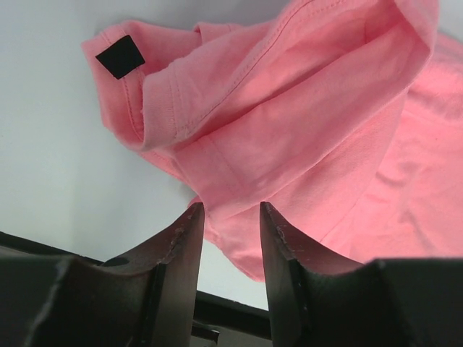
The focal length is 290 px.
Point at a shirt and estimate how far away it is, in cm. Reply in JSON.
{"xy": [311, 122], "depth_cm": 14.7}
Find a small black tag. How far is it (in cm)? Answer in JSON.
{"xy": [120, 55], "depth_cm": 14.2}
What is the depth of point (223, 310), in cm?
27.2
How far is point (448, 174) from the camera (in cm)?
19.2
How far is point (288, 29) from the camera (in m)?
0.13
